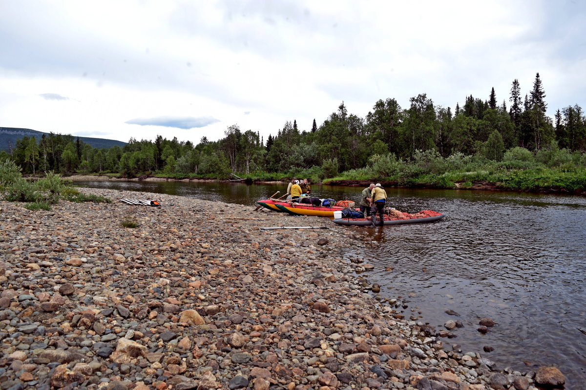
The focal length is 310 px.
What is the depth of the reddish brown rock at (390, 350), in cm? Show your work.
Edges: (379, 346), (400, 351)
True size ~ 37.8 cm
Size in the image = sqrt((400 - 379)**2 + (351 - 346)**2) = 22 px
Depth = focal length * true size / size in the image = 310 * 37.8 / 22 = 532.6 cm
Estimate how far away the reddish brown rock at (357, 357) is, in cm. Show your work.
Edges: (346, 359), (369, 356)
True size ~ 38.2 cm
Size in the image = sqrt((369 - 346)**2 + (359 - 356)**2) = 23 px
Depth = focal length * true size / size in the image = 310 * 38.2 / 23 = 514.9 cm
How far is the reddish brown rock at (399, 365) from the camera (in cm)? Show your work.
Edges: (388, 364), (409, 364)
True size ~ 34.2 cm
Size in the image = 409 - 388 = 21 px
Depth = focal length * true size / size in the image = 310 * 34.2 / 21 = 504.9 cm
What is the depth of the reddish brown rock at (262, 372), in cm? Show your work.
Edges: (250, 373), (271, 374)
True size ~ 29.5 cm
Size in the image = sqrt((271 - 250)**2 + (374 - 373)**2) = 21 px
Depth = focal length * true size / size in the image = 310 * 29.5 / 21 = 435.5 cm
